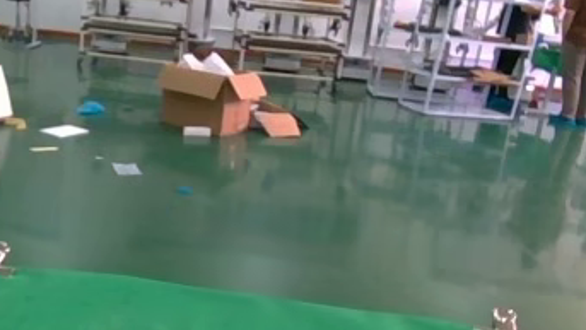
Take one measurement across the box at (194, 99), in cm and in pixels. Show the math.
Actual size ≈ 55.2 cm
Edge pixels: (162, 95), (250, 106)
Size in pixels = √((250 − 162)² + (106 − 95)²) = 89 px
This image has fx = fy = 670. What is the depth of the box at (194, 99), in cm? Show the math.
Distance from the camera = focal length × actual size / size in pixels = 670 × 55.2 / 89 = 415.6 cm
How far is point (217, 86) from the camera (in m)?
3.960
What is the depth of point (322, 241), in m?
2.948
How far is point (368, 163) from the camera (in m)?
4.090
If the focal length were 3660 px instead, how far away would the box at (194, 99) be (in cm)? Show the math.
Distance from the camera = focal length × actual size / size in pixels = 3660 × 55.2 / 89 = 2270.0 cm
